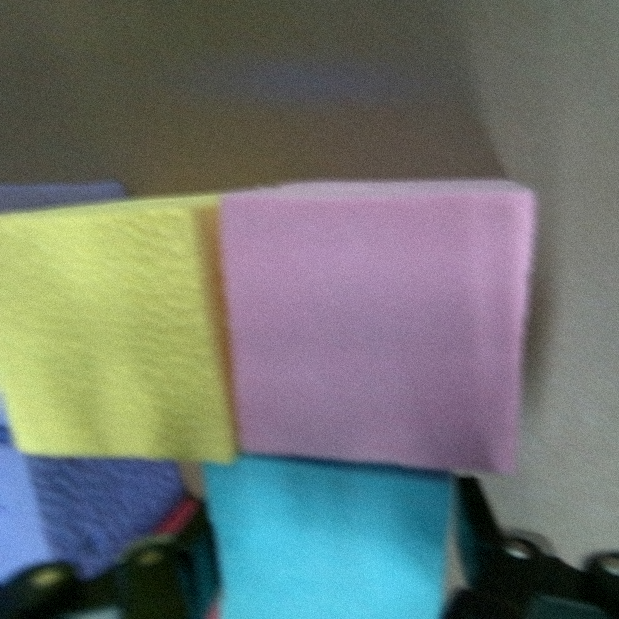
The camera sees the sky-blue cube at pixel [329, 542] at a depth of 11.8 cm.
